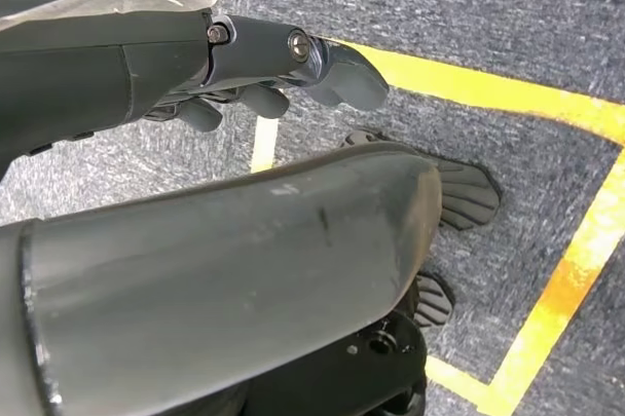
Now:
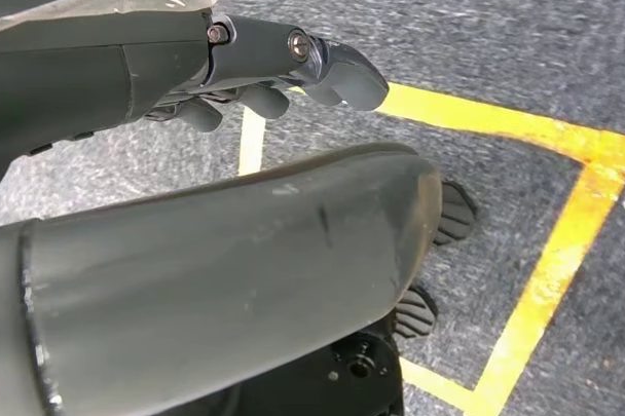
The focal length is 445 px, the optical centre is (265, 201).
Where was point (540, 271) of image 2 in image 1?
[567, 261]
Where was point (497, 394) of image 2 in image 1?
[513, 389]
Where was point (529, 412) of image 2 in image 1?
[548, 409]
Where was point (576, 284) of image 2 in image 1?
[606, 275]
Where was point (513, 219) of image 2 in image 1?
[541, 204]
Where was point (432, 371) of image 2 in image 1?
[446, 362]
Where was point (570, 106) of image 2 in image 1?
[610, 83]
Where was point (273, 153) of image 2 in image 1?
[291, 132]
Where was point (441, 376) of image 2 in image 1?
[455, 368]
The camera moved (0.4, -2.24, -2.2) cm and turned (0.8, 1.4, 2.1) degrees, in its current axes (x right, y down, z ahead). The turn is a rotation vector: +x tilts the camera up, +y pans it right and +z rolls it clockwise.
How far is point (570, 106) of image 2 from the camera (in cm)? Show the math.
In image 1: (610, 83)
Lens distortion: small
With the camera's turn undone = (610, 83) rotated by (-0.8, -1.4, -2.1) degrees = (587, 80)
Shift in y = 80 - 106 = -26 px
Pixels from centre = 80 - 201 = -121 px
Depth = (focal length · move down - pixels from centre · move ahead) / shift = (445 · (-2.24) - (-121) · (-2.2)) / (-26) = (-996.8 - 266.2) / (-26) = -1263 / (-26) = 48.6 cm
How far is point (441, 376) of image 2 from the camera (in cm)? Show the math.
In image 1: (455, 368)
Lens distortion: small
With the camera's turn undone = (455, 368) rotated by (-0.8, -1.4, -2.1) degrees = (449, 367)
Shift in y = 367 - 376 = -9 px, too small to triangulate
Depth by eye ≈ 68.6 cm
